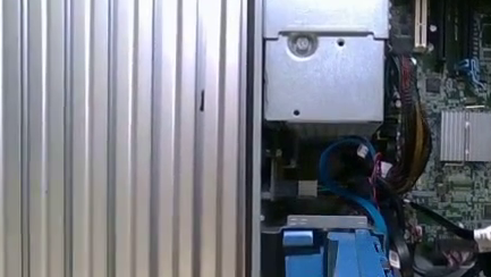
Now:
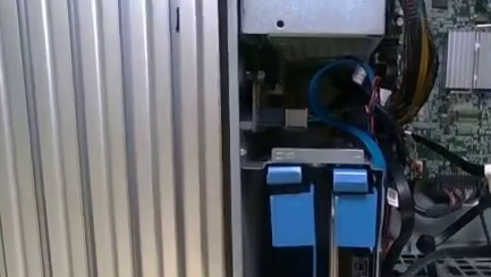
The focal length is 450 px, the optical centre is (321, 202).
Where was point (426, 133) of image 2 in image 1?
[425, 201]
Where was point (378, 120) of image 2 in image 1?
[379, 190]
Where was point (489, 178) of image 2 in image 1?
[478, 242]
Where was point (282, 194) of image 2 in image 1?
[296, 255]
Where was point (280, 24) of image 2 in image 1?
[296, 113]
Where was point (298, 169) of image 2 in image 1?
[310, 233]
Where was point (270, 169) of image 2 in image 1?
[285, 233]
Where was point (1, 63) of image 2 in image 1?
[46, 138]
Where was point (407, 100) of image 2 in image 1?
[405, 172]
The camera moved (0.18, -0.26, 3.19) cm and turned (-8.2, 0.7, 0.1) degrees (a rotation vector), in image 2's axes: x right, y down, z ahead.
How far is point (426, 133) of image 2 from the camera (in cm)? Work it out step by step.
Same point in image 1: (425, 201)
Lens distortion: small
With the camera's turn undone = (425, 201) rotated by (8.2, -0.7, -0.1) degrees = (420, 136)
Parallax in x = 420 - 426 = -6 px, too small to triangulate
Estimated depth: about 34.5 cm
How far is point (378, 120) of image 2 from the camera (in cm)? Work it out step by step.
Same point in image 1: (379, 190)
Lens distortion: small
With the camera's turn undone = (379, 190) rotated by (8.2, -0.7, -0.1) degrees = (374, 125)
Parallax in y = 125 - 120 = 5 px, too small to triangulate
Estimated depth: about 26.8 cm
